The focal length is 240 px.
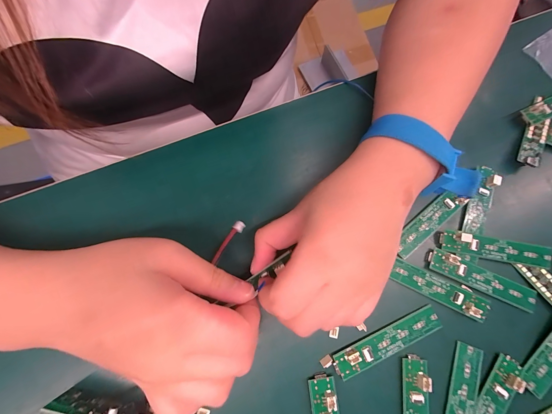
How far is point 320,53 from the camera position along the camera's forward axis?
26.85 inches

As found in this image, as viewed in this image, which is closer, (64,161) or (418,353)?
(418,353)

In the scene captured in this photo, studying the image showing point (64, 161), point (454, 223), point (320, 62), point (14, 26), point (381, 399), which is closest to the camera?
point (14, 26)

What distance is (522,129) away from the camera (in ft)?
0.710

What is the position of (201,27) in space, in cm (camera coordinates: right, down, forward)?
(-4.5, -10.9, 14.7)

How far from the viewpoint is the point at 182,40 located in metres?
0.149

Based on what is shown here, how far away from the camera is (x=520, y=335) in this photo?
178 mm

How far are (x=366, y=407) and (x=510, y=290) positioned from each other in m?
0.138

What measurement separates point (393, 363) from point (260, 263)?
4.67 inches

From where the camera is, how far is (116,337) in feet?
0.364

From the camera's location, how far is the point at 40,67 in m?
0.132

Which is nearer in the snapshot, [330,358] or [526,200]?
[330,358]

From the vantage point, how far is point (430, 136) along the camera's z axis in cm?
15.3

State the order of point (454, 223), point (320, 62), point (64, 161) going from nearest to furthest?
point (454, 223), point (64, 161), point (320, 62)

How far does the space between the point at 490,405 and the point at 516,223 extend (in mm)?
134

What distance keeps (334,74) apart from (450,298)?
0.616m

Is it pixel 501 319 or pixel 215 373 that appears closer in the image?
pixel 215 373

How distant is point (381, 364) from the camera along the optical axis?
6.71 inches

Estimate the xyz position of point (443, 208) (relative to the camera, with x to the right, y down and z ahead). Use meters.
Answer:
(0.135, 0.001, 0.196)

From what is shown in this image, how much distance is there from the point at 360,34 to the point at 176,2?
750mm

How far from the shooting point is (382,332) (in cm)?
17.5

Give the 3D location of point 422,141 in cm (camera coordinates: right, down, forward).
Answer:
(9.5, -4.2, 15.6)

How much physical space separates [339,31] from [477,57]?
0.707m
